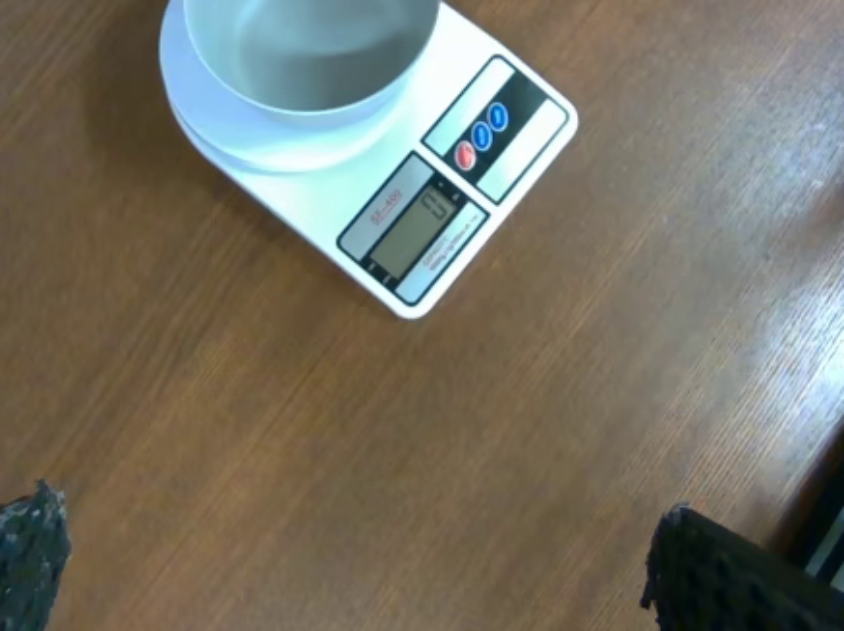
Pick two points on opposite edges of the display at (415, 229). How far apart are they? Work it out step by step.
Real size ≈ 5.0 cm
Opposite edges: (384, 267), (443, 197)
Size in the image = √((443 − 384)² + (267 − 197)²) = 92 px
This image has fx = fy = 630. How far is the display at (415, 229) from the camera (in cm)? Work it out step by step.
Distance = focal length × real size ÷ size in the image = 630 × 5.0 ÷ 92 = 34.2 cm
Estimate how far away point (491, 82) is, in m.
0.348
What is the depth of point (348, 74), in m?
0.329
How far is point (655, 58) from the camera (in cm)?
36.8
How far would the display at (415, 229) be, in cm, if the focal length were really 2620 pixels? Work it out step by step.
Distance = focal length × real size ÷ size in the image = 2620 × 5.0 ÷ 92 = 142.4 cm
